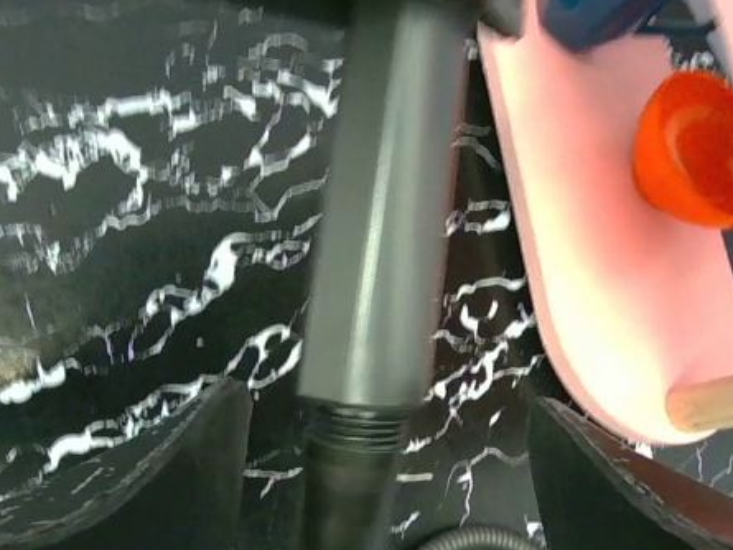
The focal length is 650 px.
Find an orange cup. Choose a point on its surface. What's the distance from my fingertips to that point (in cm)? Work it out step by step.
Where the fingertips would meet: at (382, 407), depth ≈ 14.9 cm
Orange cup: at (715, 168), depth ≈ 44.1 cm
Ahead = object depth - fingertip depth = 44.1 - 14.9 = 29.2 cm
Right of the fingertips ≈ 22.6 cm
Down from the fingertips ≈ -12.6 cm
Distance = sqrt(ahead^2 + right^2 + down^2) = sqrt(29.2^2 + 22.6^2 + (-12.6)^2) = 39.0 cm
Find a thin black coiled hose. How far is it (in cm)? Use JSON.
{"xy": [480, 537], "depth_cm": 35.5}
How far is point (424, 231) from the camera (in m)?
0.127
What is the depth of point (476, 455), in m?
0.377
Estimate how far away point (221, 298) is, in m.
0.339
